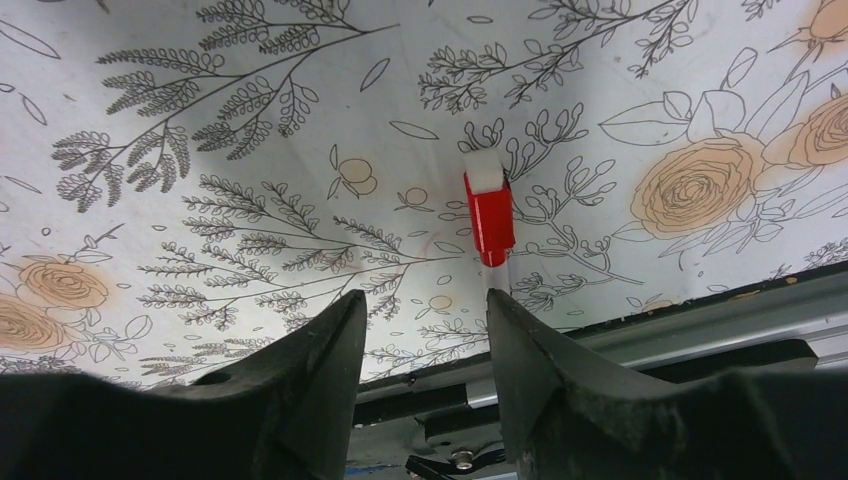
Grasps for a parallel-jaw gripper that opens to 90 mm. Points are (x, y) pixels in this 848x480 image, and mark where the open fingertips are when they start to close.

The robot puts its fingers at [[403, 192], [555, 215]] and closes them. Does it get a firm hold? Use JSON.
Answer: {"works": true}

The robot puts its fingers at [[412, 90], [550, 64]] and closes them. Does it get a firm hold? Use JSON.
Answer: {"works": false, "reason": "misses"}

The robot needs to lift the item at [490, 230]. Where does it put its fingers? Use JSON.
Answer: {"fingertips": [[432, 211], [541, 197]]}

